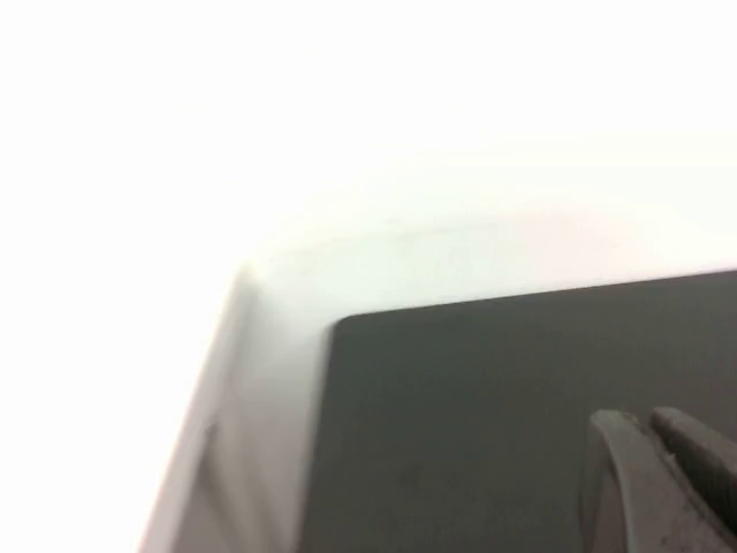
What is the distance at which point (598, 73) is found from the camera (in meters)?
0.639

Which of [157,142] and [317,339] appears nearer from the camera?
[157,142]

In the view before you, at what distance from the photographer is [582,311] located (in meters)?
0.708

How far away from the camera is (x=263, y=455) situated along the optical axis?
833mm

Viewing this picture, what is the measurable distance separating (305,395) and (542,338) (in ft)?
0.910

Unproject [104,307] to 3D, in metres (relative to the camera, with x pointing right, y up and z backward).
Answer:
(-0.271, -0.024, -0.716)

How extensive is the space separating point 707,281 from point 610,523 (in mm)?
700

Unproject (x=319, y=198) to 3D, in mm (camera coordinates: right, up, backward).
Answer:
(-51, 83, -682)

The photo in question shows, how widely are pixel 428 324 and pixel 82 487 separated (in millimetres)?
366

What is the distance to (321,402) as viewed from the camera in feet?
2.075

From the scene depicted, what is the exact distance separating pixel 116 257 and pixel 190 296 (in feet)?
0.267

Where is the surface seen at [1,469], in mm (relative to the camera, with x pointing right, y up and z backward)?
(-271, -136, -518)

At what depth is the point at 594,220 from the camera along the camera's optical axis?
0.707 m

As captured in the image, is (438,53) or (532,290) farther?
(532,290)

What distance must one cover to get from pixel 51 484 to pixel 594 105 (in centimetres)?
55.2

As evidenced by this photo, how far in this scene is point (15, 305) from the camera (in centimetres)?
70.1

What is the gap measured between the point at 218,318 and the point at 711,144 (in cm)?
49.9

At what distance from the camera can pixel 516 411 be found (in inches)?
22.93

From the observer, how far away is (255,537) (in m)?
0.887

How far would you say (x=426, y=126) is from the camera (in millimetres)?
653

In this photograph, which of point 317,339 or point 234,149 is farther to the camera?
point 317,339
